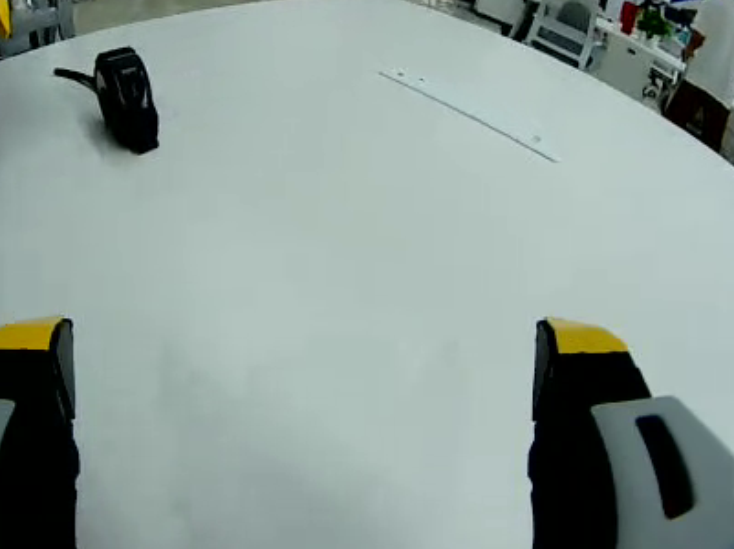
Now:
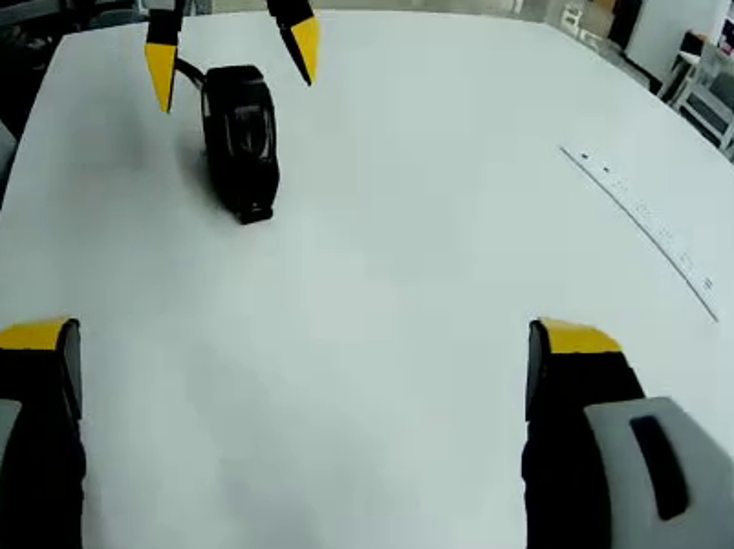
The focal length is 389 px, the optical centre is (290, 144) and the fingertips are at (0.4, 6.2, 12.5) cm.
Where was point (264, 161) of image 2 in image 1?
[145, 107]
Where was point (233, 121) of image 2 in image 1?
[121, 78]
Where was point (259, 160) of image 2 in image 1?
[142, 106]
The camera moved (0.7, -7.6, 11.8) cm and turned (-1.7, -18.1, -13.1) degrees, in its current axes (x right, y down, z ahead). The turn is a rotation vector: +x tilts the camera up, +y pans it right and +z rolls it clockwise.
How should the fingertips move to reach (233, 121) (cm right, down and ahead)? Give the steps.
Same point in image 1: (121, 78)
Lens distortion: too large to triangulate
Depth ≈ 25.1 cm
Right of the camera = (x - centre x) × depth / focal length = (233 - 290) × 25.1 / 389 = -3.7 cm
Down from the camera = (y - centre y) × depth / focal length = (121 - 144) × 25.1 / 389 = -1.5 cm
Offset = (right, down, depth) - fingertips = (-3.7, -1.5, 25.1) - (0.4, 6.2, 12.5) = (-4.1, -7.7, 12.6) cm
Between the fingers? no
